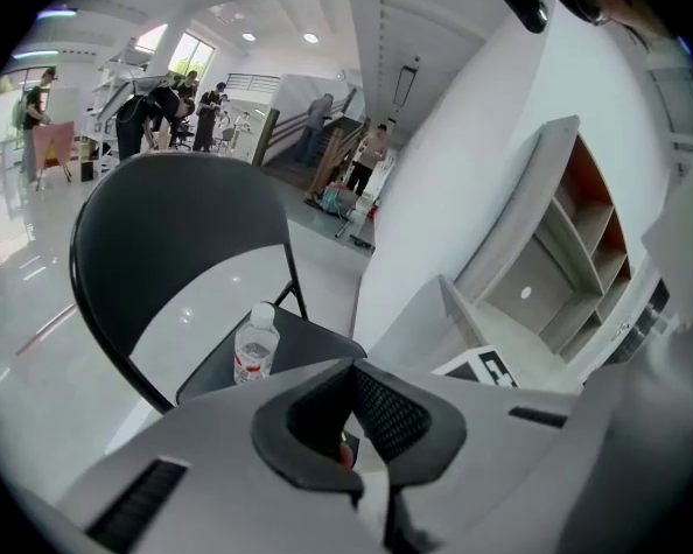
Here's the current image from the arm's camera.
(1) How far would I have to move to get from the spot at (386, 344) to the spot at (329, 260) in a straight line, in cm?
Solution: Somewhere around 116.8 centimetres.
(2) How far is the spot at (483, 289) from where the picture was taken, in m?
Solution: The camera is 0.376 metres from the spot at (483, 289).
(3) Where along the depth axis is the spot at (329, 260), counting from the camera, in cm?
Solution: 168.6 centimetres, roughly.
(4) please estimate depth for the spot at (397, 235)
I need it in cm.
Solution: The camera is 110.5 centimetres from the spot at (397, 235).
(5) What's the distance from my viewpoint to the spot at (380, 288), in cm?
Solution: Depth: 93.7 centimetres.
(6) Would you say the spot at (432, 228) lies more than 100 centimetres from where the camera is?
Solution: no
